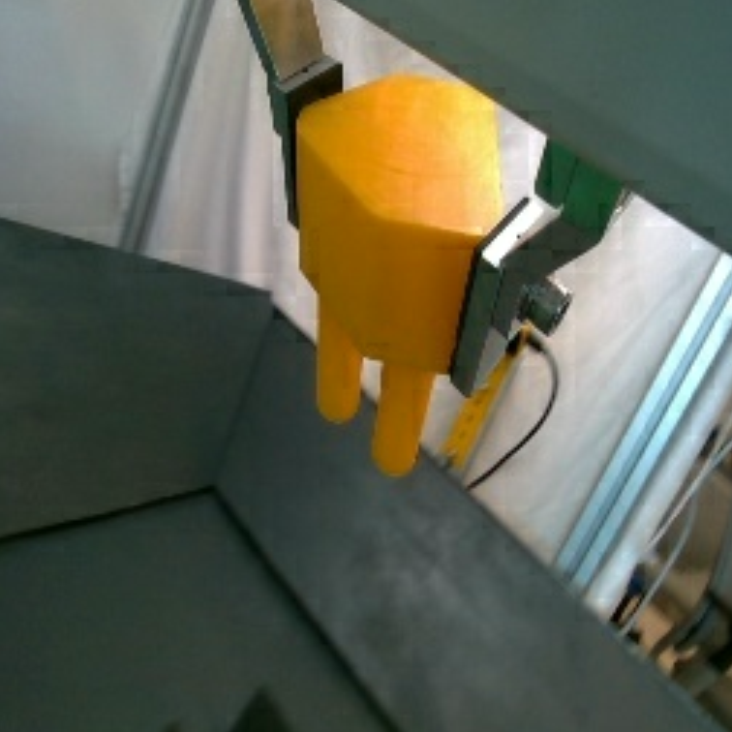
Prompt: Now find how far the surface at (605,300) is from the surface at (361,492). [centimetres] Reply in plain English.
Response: The 3D distance between the surface at (361,492) and the surface at (605,300) comes to 35.3 cm.

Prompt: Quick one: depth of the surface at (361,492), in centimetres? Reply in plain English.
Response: The surface at (361,492) sits 54.3 cm from the camera.

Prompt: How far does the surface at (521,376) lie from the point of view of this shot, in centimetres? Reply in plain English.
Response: From the look of it, the surface at (521,376) is 61.8 cm from the camera.

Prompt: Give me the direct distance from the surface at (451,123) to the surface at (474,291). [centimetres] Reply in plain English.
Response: Between the surface at (451,123) and the surface at (474,291), the distance is 4.9 cm.

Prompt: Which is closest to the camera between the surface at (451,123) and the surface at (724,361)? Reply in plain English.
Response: Looking at the surface at (451,123) and the surface at (724,361), what sits nearer the lens is the surface at (451,123).

